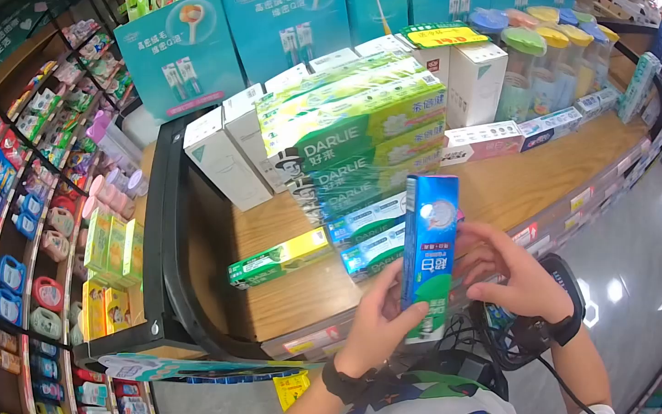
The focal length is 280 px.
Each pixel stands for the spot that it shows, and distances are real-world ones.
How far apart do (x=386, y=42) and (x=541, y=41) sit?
27.2 centimetres

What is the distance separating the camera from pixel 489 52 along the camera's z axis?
35.4cm

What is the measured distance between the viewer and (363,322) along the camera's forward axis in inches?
11.74

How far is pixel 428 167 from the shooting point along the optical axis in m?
0.44

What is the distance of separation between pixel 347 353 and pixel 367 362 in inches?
1.04

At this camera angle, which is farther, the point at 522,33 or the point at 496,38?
the point at 496,38

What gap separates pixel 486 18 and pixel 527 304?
48.5cm

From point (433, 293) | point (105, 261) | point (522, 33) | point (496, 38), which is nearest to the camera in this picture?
point (433, 293)

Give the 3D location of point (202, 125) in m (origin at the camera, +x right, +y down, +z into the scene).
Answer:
(-0.213, -0.135, 0.417)

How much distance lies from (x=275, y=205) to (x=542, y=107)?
0.61 meters

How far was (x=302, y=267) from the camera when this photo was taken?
471 mm

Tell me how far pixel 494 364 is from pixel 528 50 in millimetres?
598

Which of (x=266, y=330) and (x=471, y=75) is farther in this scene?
(x=266, y=330)

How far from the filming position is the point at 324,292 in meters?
0.44

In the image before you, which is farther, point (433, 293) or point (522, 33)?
point (522, 33)

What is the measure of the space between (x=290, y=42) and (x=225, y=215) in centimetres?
43.3

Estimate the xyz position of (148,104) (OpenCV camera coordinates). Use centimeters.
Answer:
(-37.8, -20.9, 46.1)

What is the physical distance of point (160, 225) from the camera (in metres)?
0.37

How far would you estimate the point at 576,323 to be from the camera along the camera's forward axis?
22.3cm

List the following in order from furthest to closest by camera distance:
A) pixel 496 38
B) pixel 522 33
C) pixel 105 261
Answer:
1. pixel 105 261
2. pixel 496 38
3. pixel 522 33

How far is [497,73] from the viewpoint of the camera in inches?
14.74

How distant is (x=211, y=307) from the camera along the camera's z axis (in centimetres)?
49.3

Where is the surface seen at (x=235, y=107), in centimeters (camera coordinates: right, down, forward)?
(-15.6, -16.0, 41.8)
